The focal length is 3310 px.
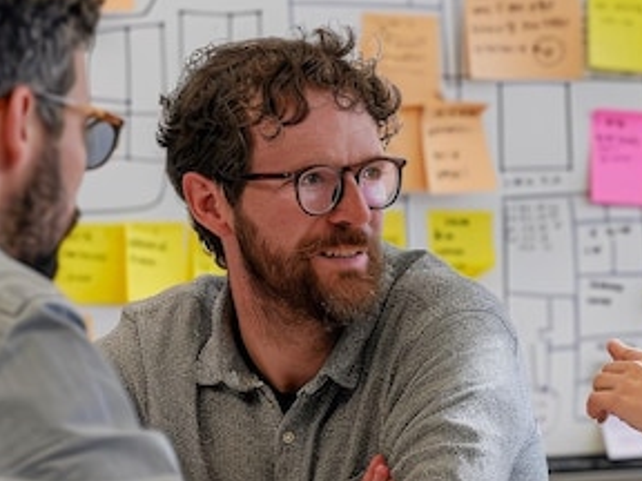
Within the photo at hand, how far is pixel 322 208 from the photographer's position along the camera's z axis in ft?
15.0

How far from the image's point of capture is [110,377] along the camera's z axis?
2564 mm

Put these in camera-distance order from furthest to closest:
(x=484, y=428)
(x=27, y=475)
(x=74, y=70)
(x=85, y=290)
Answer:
(x=85, y=290)
(x=484, y=428)
(x=74, y=70)
(x=27, y=475)

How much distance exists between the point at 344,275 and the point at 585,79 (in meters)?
2.33

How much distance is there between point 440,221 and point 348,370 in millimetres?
2146

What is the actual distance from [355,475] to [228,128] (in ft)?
1.95

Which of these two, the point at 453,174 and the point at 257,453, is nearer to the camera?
the point at 257,453

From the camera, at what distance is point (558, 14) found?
6711 mm

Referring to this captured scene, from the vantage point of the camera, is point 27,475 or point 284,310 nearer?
point 27,475

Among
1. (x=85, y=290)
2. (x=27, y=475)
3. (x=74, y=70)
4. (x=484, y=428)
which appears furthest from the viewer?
(x=85, y=290)

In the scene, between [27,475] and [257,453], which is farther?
[257,453]

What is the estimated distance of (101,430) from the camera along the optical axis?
2476 millimetres

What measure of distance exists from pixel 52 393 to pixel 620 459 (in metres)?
4.25

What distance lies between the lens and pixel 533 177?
6.67 metres

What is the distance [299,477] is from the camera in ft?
14.4

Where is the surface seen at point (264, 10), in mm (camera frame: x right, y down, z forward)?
(-112, -454, 6524)

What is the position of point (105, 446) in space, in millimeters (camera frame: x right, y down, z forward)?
(-160, 154, 2468)

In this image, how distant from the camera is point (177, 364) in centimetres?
463

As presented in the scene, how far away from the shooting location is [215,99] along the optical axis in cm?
471

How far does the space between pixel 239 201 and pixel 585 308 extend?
2.14 metres

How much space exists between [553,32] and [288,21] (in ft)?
1.85

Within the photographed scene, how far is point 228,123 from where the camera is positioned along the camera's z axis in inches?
184

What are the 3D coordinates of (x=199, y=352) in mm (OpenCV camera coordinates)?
(-171, 159, 4663)
